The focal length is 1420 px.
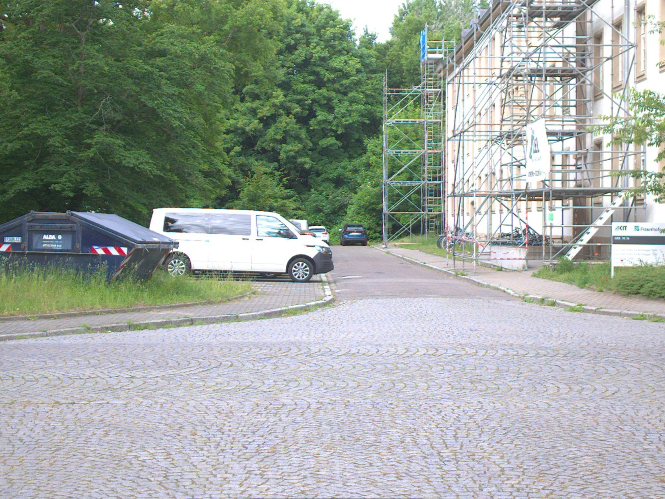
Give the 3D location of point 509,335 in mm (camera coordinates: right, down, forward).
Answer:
(2359, 1138, 18993)

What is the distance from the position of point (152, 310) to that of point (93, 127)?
32772 mm

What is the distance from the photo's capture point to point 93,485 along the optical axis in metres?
8.25

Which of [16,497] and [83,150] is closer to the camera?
[16,497]

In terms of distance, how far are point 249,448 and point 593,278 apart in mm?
24235

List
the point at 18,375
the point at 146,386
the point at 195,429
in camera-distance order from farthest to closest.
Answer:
1. the point at 18,375
2. the point at 146,386
3. the point at 195,429

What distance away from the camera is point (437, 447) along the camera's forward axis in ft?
31.7

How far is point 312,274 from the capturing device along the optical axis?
128 ft

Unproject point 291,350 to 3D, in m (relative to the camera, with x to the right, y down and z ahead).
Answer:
(-0.47, 1.15, 16.32)

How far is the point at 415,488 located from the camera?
8167mm

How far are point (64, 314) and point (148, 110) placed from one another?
33474 mm

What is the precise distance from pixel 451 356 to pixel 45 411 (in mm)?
5836

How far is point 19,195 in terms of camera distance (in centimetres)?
5440

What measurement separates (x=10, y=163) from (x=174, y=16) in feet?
39.9

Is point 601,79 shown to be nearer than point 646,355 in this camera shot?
No

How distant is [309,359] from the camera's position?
15353 millimetres

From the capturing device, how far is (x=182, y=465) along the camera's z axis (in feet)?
29.4

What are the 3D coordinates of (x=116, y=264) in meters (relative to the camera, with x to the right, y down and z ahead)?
(-3.87, 0.26, 25.49)

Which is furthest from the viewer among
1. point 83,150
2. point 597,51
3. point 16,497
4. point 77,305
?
point 83,150

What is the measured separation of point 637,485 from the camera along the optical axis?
828 cm

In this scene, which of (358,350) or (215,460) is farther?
(358,350)

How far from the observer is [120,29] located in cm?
5695

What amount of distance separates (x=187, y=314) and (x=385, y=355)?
28.0 feet
